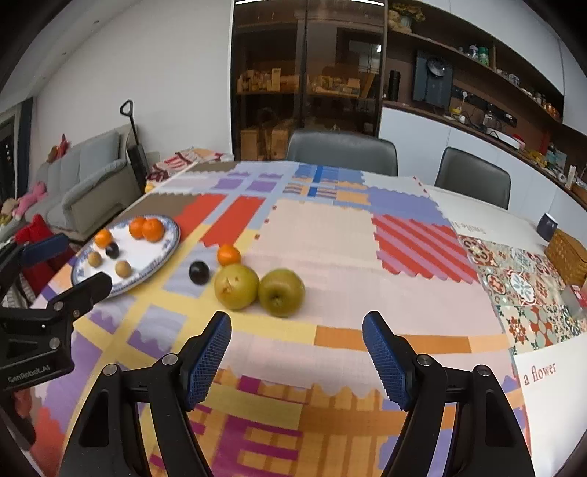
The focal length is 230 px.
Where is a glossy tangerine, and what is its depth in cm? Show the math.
Position in the image: (228, 254)
Edges: (216, 257), (240, 252)
Size in pixels = √((240 − 216)² + (257 − 252)²) = 25 px
Actual size ≈ 3.2 cm
Distance = focal length × actual size / size in pixels = 230 × 3.2 / 25 = 29.4 cm
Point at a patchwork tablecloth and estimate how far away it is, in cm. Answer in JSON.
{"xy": [330, 235], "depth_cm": 36.4}
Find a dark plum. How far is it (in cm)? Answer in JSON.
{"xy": [199, 272], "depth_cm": 25.8}
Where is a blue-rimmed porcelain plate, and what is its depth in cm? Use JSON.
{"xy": [171, 242], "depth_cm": 31.3}
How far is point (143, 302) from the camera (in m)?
0.23
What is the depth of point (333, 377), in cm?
18.6
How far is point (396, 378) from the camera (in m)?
0.07
